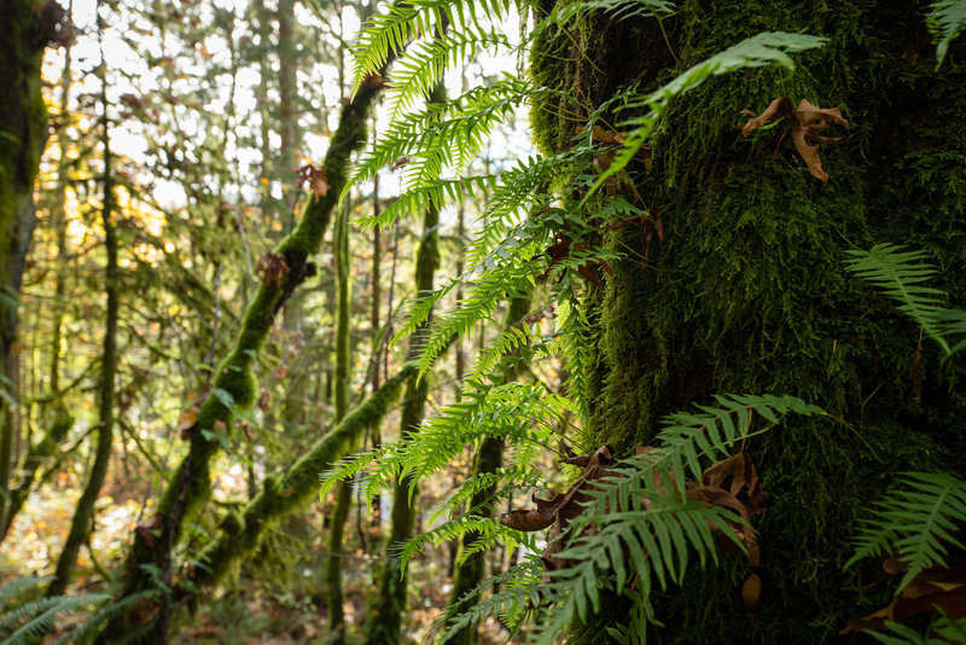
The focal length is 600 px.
The distance of the mossy branch at pixel (242, 360) from the mossy log at pixel (290, 486) is about 548 mm.
The distance from the camera to the mossy log at pixel (290, 486) is 2460 mm.
The distance between the lens and the fern leaf at pixel (697, 75) is 618 mm.
Behind the point at (659, 64), at a greater camera distance, sits the mossy branch at pixel (242, 360), by 1477 mm.
Relative to the camera, the point at (659, 33) sits at a depth of 945 mm.
